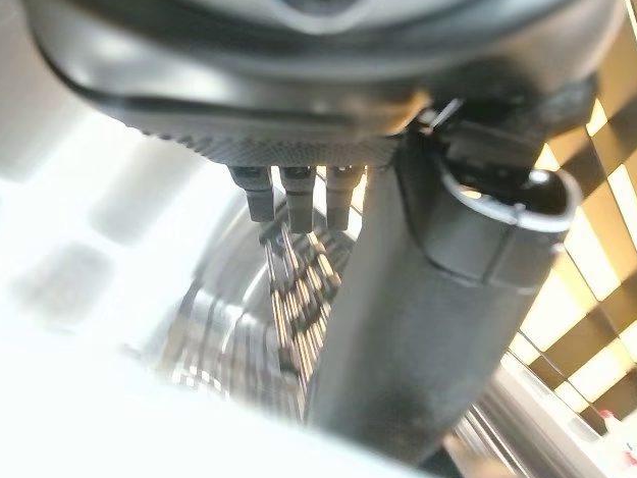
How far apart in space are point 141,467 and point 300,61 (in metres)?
0.09

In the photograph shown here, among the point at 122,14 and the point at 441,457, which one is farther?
the point at 441,457

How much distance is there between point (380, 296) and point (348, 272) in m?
0.01

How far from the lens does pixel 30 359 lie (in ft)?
0.46

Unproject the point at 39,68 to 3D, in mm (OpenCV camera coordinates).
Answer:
(-301, -183, 353)

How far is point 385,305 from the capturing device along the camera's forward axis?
0.06 metres

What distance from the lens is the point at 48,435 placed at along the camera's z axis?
70 millimetres

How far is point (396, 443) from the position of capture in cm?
8.0

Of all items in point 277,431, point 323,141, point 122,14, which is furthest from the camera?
point 277,431

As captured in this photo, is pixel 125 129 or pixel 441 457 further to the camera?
pixel 125 129

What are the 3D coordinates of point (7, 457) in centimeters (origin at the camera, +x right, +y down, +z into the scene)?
(-7.9, 5.6, 7.9)

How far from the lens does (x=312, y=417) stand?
95 millimetres

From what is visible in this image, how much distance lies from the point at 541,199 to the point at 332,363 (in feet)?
0.20

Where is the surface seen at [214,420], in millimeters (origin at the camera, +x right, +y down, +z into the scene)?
(-38, 66, 113)

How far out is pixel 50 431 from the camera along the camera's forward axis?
7.1 centimetres

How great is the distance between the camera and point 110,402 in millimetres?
80

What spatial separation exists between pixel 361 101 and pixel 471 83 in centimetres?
1.7

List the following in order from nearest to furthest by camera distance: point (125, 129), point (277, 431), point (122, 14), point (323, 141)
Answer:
point (122, 14)
point (323, 141)
point (277, 431)
point (125, 129)

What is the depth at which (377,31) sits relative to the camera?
4.2 cm

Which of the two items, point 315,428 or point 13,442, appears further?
point 315,428

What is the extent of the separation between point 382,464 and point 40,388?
0.09 metres

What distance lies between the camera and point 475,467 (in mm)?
110

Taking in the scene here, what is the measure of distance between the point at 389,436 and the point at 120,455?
64mm
